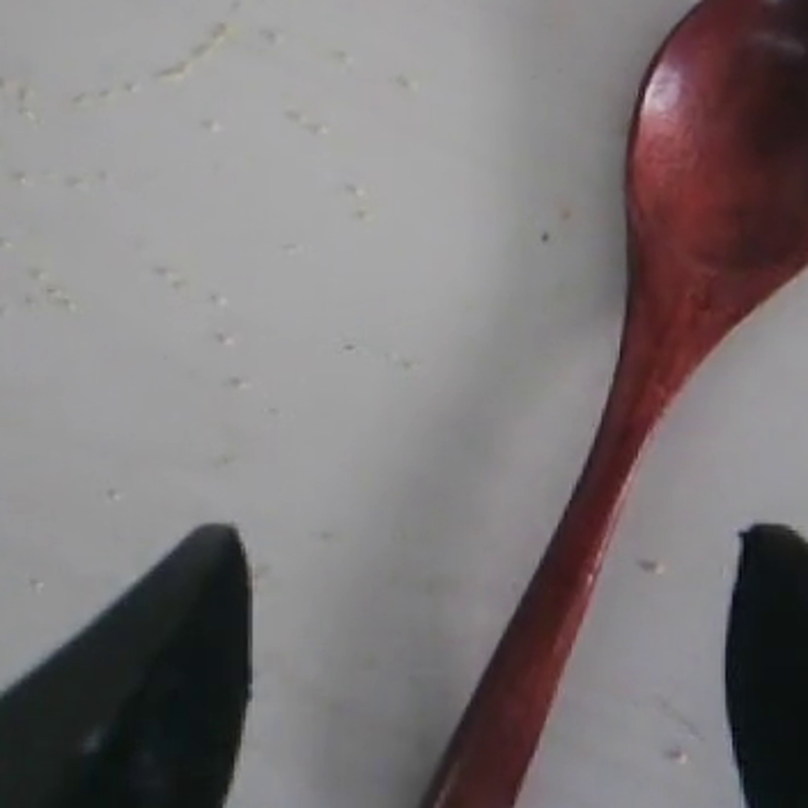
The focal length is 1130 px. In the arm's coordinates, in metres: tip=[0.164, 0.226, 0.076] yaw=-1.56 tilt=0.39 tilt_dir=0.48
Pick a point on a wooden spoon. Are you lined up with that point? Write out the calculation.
Wooden spoon: at (770, 106)
Going straight down, the gripper lands at: (572, 482)
Offset right in the picture: about 0.032 m
Offset up in the picture: about 0.065 m
Picture right, in the arm's axes = (cos(yaw), sin(yaw)) = (cos(-1.56), sin(-1.56)) = (0.011, -1.000)
Picture up, in the arm's axes = (-sin(yaw), cos(yaw)) = (1.000, 0.011)
Move = offset right * picture right + offset up * picture up = 0.032 * (0.011, -1.000) + 0.065 * (1.000, 0.011) = (0.065, -0.031) m
New position = tip + move = (0.164, 0.226) + (0.065, -0.031) = (0.229, 0.195) m
Distance to move = sqrt(0.065^2 + (-0.031)^2) = 0.072 m
Lined up (within 0.02 m)? 0.072 >= 0.02, so no
